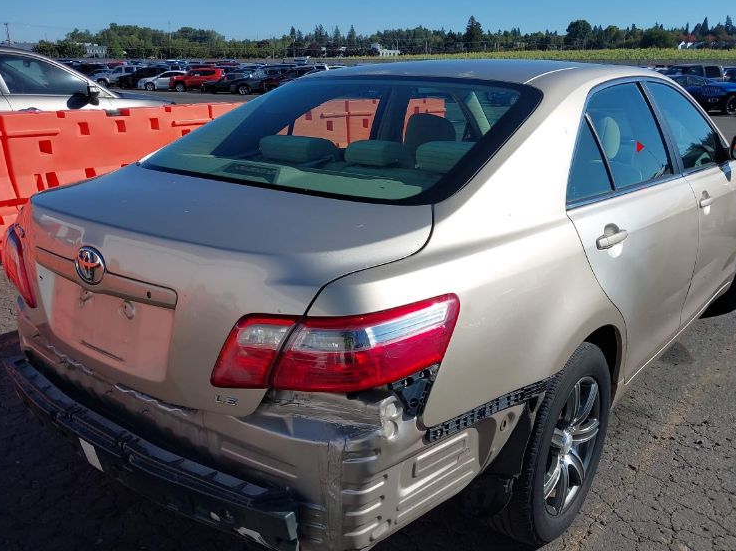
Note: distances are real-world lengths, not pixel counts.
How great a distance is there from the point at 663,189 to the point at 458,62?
3.57 ft

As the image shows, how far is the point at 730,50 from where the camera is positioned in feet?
253

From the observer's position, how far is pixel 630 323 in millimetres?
2840

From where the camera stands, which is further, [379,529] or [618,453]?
[618,453]

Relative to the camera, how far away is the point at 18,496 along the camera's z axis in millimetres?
2961

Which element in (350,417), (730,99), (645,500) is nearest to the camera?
(350,417)

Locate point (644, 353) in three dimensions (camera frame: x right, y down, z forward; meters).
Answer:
(1.23, 0.35, 3.15)

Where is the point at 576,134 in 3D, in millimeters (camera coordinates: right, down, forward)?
(781, -528, 2676)

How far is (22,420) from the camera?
3.55 metres

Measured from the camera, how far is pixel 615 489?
121 inches

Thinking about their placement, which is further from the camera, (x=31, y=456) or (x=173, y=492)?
(x=31, y=456)

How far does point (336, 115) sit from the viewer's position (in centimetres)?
347

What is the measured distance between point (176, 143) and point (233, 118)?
34 centimetres

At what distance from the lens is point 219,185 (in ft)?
8.14

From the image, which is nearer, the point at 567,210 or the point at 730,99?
the point at 567,210

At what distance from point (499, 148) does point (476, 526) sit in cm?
148

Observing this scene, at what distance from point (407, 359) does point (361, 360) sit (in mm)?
129

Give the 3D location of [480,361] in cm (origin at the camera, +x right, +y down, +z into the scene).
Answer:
(32, 24, 202)

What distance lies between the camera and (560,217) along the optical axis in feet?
8.05

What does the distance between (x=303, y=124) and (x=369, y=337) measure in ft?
5.67

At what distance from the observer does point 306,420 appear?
6.05 ft

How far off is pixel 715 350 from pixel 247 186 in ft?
11.5

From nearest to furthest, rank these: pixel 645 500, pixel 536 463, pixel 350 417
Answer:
1. pixel 350 417
2. pixel 536 463
3. pixel 645 500
